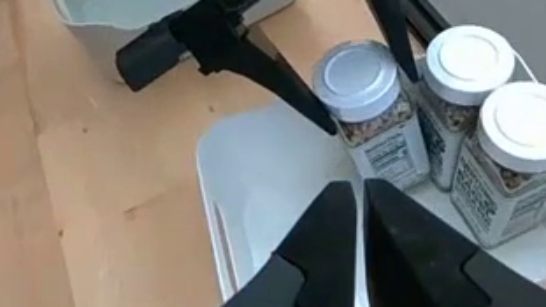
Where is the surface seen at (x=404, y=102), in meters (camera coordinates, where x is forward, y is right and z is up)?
(0.294, 0.069, 0.027)

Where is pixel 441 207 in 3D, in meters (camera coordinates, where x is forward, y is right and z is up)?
(0.355, 0.106, -0.034)

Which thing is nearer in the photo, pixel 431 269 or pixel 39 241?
pixel 431 269

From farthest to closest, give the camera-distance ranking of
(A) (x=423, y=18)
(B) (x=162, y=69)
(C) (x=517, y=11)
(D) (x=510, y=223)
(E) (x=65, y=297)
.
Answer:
(C) (x=517, y=11) > (A) (x=423, y=18) > (E) (x=65, y=297) > (D) (x=510, y=223) > (B) (x=162, y=69)

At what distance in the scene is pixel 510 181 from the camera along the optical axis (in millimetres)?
274

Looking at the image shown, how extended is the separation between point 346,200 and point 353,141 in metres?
0.207

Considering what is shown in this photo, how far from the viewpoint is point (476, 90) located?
276 millimetres

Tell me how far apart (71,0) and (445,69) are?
13.27 inches

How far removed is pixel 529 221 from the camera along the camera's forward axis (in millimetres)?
313

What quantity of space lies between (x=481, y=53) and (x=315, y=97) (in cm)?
8.9

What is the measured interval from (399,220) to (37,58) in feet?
1.575

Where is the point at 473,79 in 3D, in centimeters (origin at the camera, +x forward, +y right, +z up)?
(27.9, 10.0, 3.7)

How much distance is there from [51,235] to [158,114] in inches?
4.55

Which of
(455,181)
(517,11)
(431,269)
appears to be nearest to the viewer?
(431,269)

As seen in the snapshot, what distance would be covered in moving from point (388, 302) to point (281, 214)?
28.8cm

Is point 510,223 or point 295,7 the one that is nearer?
point 510,223

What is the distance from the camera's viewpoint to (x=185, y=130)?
43.4cm

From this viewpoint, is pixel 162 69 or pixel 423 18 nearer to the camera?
pixel 162 69

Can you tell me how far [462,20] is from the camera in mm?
1510

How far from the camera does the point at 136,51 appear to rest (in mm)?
266

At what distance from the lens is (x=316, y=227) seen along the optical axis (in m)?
0.084

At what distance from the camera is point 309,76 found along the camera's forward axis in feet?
1.439

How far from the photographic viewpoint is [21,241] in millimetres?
410
